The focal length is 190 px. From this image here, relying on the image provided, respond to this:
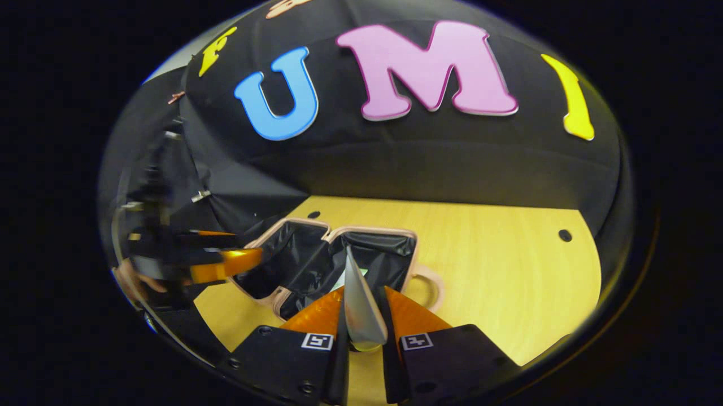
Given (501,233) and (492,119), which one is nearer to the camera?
(492,119)

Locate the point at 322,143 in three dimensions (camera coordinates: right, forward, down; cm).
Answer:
(-11.3, 47.9, -20.9)

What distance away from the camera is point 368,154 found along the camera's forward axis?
470mm

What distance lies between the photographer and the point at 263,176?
2.088 feet

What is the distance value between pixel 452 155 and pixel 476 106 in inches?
6.17

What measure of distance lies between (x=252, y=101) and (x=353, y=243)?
0.57 m

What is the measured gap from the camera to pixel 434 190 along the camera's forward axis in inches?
19.52

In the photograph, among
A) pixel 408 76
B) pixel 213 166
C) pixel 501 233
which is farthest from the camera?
pixel 213 166

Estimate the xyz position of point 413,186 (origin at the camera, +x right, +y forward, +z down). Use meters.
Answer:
(0.151, 0.513, -0.070)

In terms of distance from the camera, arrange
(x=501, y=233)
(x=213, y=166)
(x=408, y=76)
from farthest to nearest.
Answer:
1. (x=213, y=166)
2. (x=501, y=233)
3. (x=408, y=76)

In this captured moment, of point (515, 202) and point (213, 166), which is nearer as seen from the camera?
point (515, 202)

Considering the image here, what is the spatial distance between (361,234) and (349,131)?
299 mm

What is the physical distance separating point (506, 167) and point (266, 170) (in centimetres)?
79.0

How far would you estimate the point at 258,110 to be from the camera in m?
0.41

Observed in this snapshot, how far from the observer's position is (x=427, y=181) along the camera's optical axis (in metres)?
0.48

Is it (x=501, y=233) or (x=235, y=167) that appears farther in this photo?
(x=235, y=167)

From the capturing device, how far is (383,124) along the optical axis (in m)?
0.38

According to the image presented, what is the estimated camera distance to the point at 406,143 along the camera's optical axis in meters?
0.41

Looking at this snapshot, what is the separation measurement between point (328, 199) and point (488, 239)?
2.061 feet

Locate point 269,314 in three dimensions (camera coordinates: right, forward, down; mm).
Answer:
(-219, 316, 286)

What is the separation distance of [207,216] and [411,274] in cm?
83.8

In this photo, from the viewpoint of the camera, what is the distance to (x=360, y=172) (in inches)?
21.14

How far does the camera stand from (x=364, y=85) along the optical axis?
0.32m
